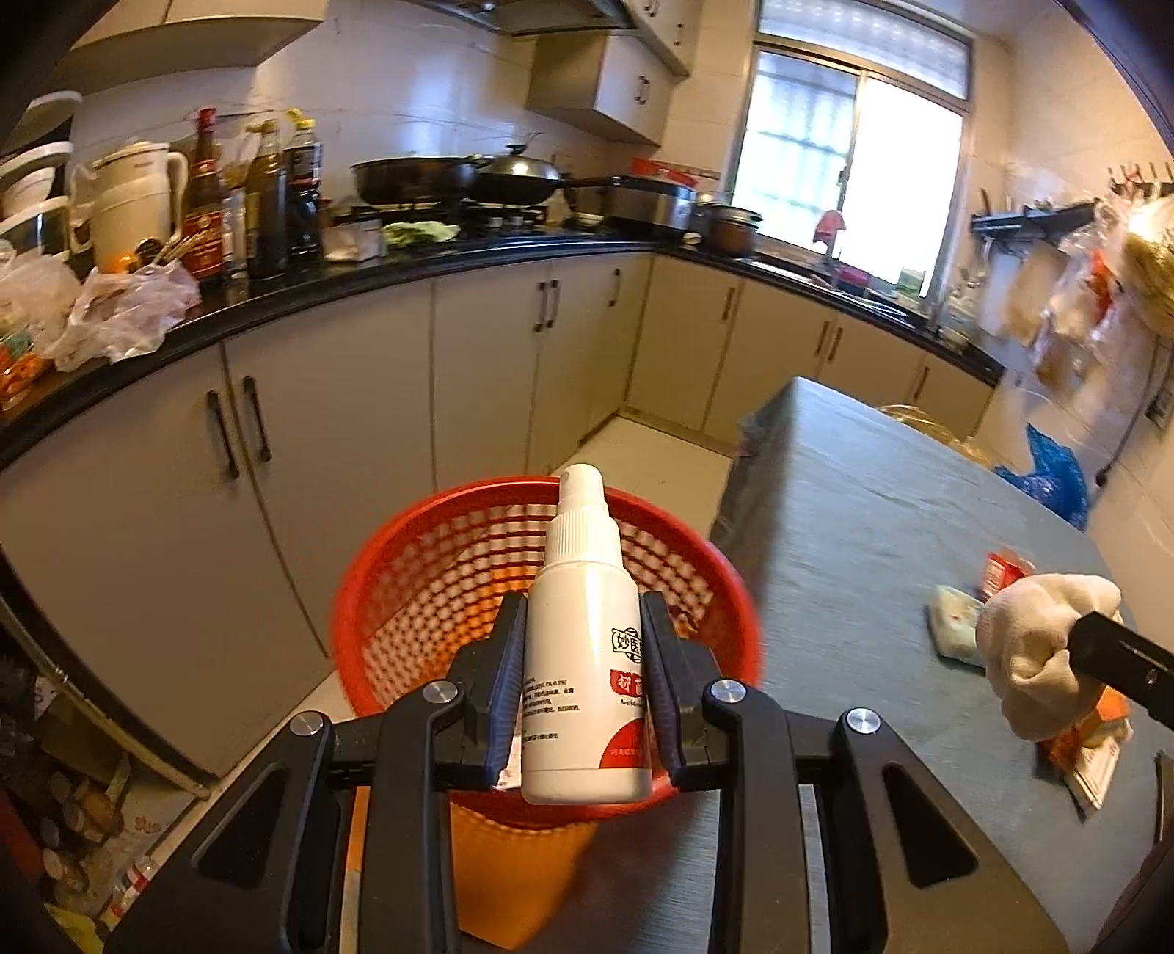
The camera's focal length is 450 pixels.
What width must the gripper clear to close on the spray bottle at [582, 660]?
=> I'd estimate 2.7 centimetres.
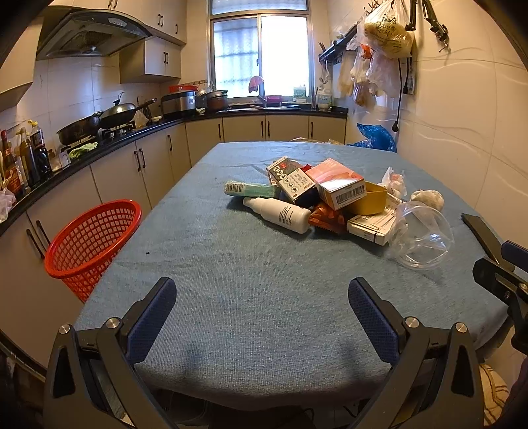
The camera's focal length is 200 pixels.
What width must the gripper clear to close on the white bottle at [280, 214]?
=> I'd estimate 2.9 centimetres.
